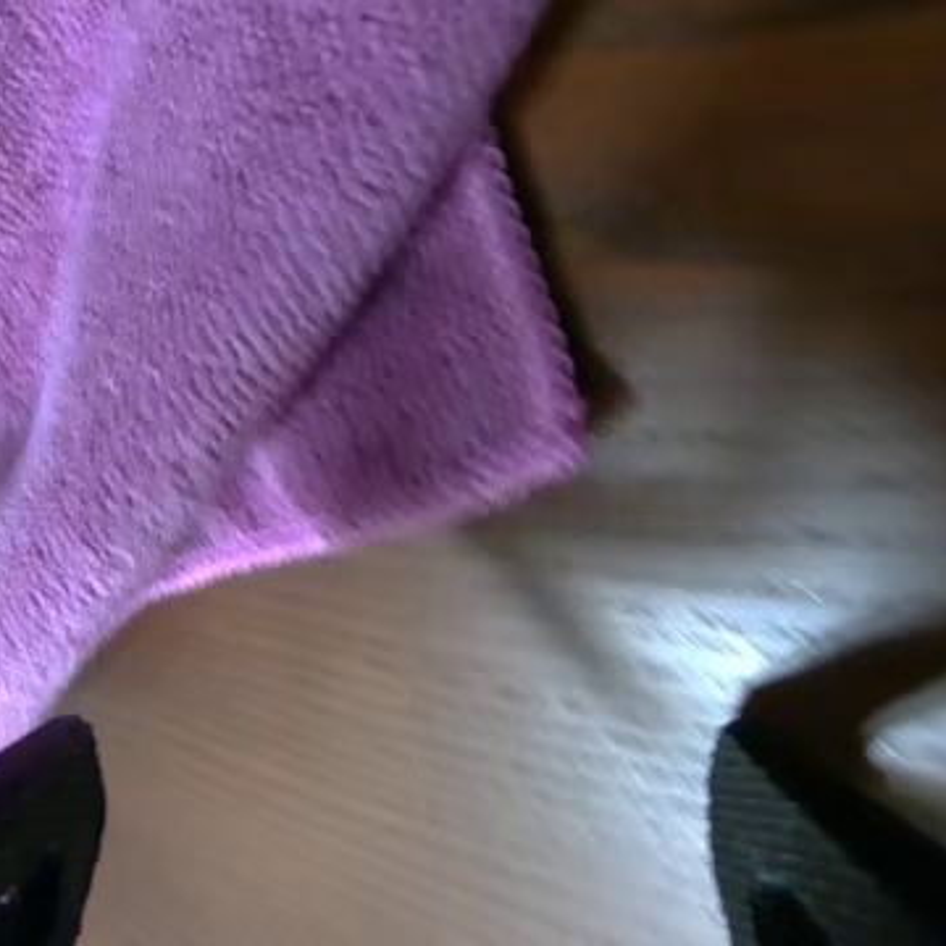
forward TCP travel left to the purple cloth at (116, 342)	1.5 in
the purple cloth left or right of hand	left
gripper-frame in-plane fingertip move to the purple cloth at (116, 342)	1.5 in to the left, then 1.6 in up
